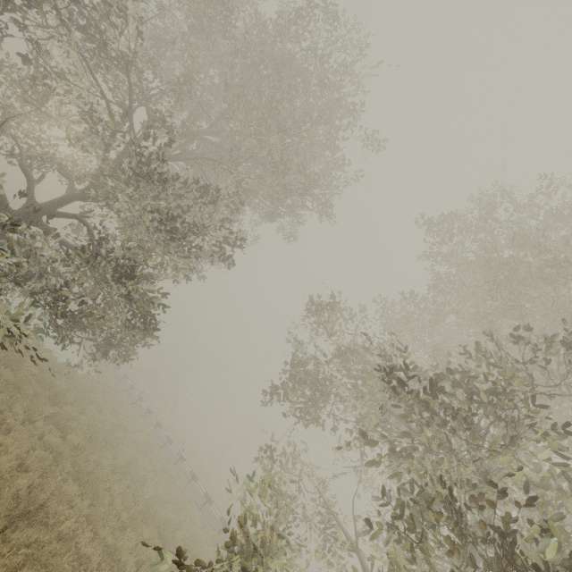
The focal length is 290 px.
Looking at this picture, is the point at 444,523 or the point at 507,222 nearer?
the point at 444,523

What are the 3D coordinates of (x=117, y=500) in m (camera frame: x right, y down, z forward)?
(-5.50, 7.02, 9.34)

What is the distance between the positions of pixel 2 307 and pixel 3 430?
9.52 meters

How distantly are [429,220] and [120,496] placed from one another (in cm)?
1525

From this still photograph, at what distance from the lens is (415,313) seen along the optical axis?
14109 mm

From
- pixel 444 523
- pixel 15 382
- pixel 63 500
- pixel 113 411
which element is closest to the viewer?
pixel 444 523

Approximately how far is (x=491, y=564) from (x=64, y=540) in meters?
8.35

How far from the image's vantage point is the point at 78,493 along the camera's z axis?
768cm

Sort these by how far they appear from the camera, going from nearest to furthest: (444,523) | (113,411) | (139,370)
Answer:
(444,523)
(113,411)
(139,370)

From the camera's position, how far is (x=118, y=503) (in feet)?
30.7

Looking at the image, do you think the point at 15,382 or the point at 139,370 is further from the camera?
the point at 139,370

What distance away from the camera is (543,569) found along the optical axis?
260cm

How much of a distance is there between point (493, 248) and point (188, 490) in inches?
924

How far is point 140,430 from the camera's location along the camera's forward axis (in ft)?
68.4

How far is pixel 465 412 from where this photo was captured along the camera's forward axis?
15.4 feet

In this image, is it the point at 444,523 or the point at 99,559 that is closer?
the point at 444,523

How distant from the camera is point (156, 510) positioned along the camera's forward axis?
1214cm

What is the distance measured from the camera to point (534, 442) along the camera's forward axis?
3.43m

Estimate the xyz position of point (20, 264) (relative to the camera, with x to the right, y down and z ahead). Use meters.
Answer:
(-6.54, -0.54, 7.03)

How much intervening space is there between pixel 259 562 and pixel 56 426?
9.79 m

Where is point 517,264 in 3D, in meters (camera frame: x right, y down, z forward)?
(6.85, -0.65, 8.48)

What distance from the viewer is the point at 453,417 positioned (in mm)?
4371
